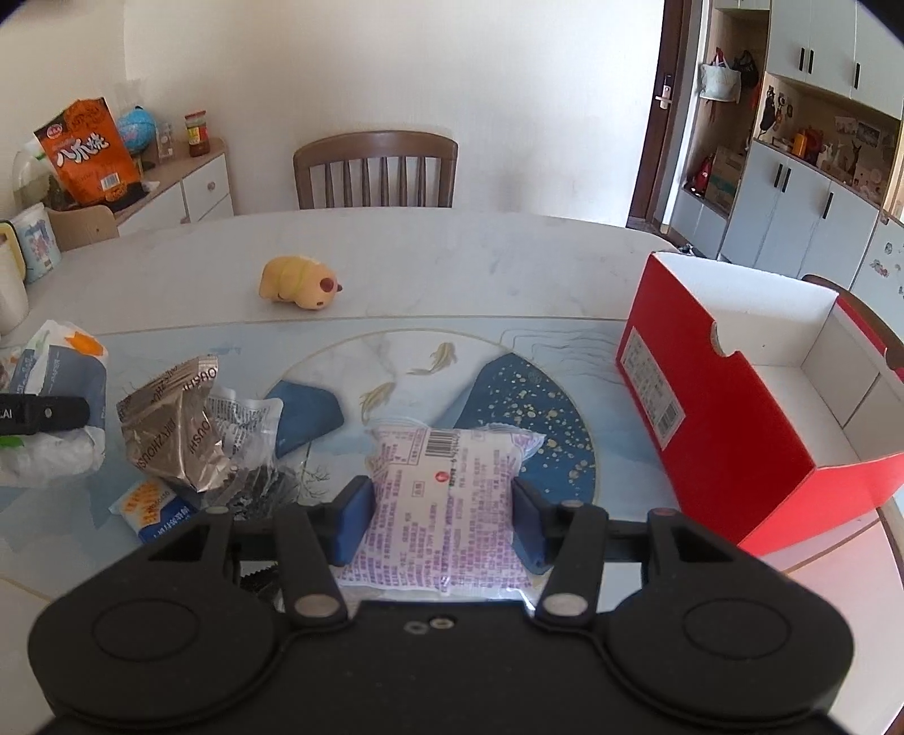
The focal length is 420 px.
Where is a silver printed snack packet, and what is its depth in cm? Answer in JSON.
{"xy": [174, 442], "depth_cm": 19.9}
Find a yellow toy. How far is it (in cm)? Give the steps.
Pixel: (303, 281)
Endpoints: (296, 304), (308, 258)
Size in pixels = sqrt((308 - 296)^2 + (304 - 258)^2) = 48 px
Physical size ≈ 4.4 cm
Distance from the camera = focal length * physical size / size in pixels = 420 * 4.4 / 48 = 38.5 cm
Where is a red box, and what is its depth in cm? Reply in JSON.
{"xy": [764, 389], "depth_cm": 17.2}
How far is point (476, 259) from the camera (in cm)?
47.9
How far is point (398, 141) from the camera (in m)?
1.01
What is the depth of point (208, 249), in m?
0.50
